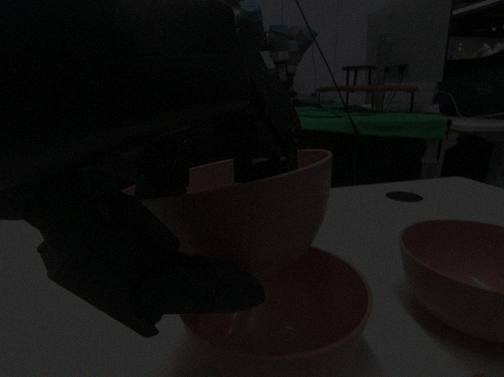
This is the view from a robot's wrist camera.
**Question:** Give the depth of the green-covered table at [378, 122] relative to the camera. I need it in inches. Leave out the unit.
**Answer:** 36.9

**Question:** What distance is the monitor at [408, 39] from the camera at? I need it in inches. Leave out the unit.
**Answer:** 54.7

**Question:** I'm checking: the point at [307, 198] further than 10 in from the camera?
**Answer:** No

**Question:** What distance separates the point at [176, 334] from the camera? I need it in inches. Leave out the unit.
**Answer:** 9.2

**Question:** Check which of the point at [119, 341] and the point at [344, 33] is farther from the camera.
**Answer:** point at [344, 33]

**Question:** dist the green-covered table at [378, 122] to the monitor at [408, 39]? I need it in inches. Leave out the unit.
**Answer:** 28.6

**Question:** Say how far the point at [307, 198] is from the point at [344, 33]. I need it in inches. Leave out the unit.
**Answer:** 90.7

